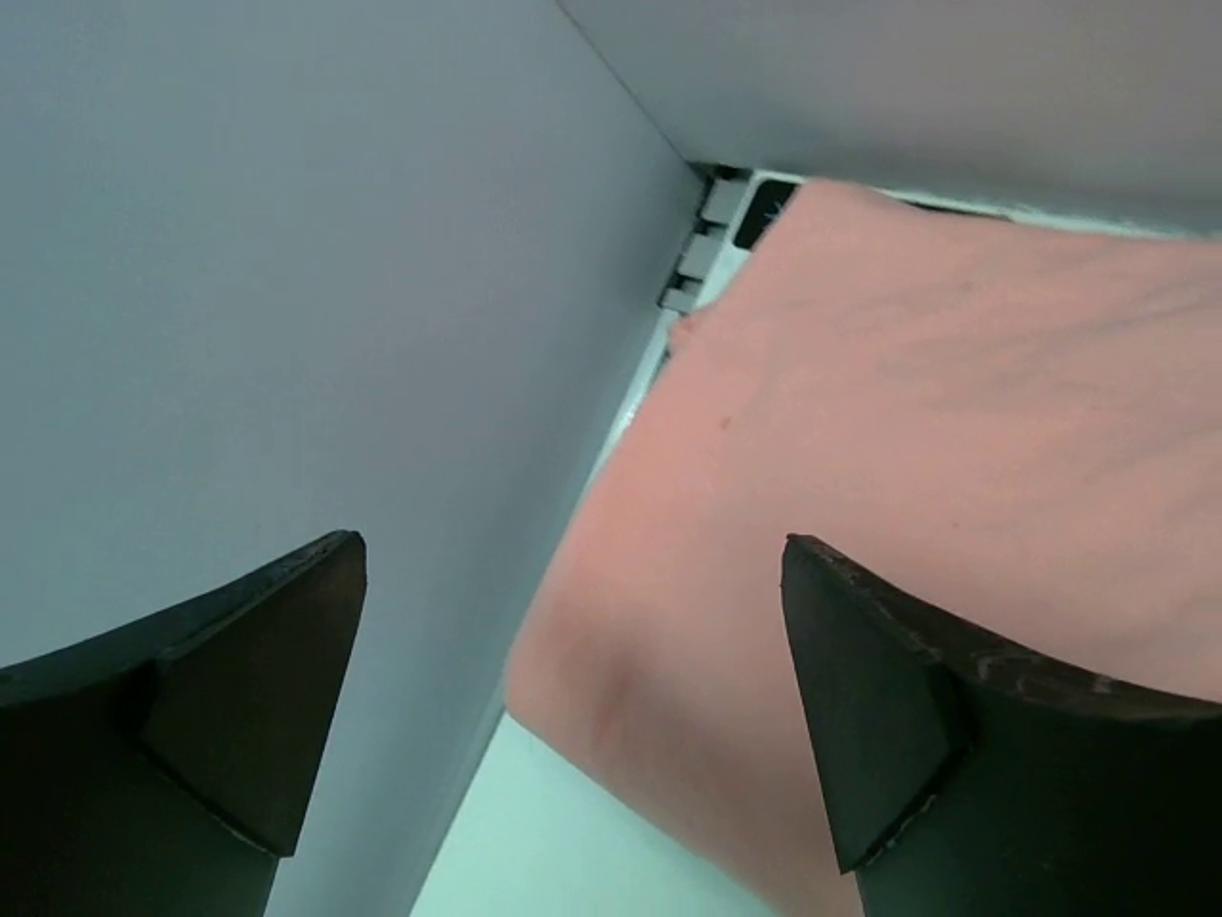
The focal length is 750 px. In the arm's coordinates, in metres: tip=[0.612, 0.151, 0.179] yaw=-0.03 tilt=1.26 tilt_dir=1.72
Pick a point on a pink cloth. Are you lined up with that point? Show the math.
Pink cloth: at (974, 402)
Spot straight below the gripper: (759, 618)
Error right in the image ≈ 0.074 m
Error up in the image ≈ 0.062 m
Image right, in the arm's axes = (cos(yaw), sin(yaw)) = (cos(-0.03), sin(-0.03)) = (1.000, -0.030)
Image up, in the arm's axes = (-sin(yaw), cos(yaw)) = (0.030, 1.000)
Move = error right × image right + error up × image up = 0.074 × (1.000, -0.030) + 0.062 × (0.030, 1.000) = (0.076, 0.060) m
Target = tip + move = (0.612, 0.151) + (0.076, 0.060) = (0.688, 0.211) m
Distance to move = √(0.076² + 0.060²) = 0.097 m
Lined up (within 0.02 m)? 0.097 ≥ 0.02, so no
